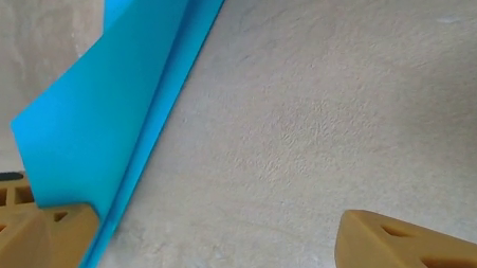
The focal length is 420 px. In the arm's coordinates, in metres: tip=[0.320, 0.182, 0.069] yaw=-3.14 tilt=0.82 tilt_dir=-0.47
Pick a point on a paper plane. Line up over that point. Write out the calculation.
Paper plane: at (141, 93)
Where the gripper would land: (315, 167)
Offset right in the picture ~ -0.063 m
Offset up in the picture ~ 0.019 m
Picture right, in the arm's axes = (cos(yaw), sin(yaw)) = (cos(-3.14), sin(-3.14)) = (-1.000, -0.002)
Picture up, in the arm's axes = (-sin(yaw), cos(yaw)) = (0.002, -1.000)
Move = offset right * picture right + offset up * picture up = -0.063 * (-1.000, -0.002) + 0.019 * (0.002, -1.000) = (0.063, -0.019) m
New position = tip + move = (0.320, 0.182) + (0.063, -0.019) = (0.383, 0.163) m
Distance to move = sqrt(0.063**2 + (-0.019)**2) = 0.066 m
Lined up before moving (within 0.02 m)? 0.066 >= 0.02, so no
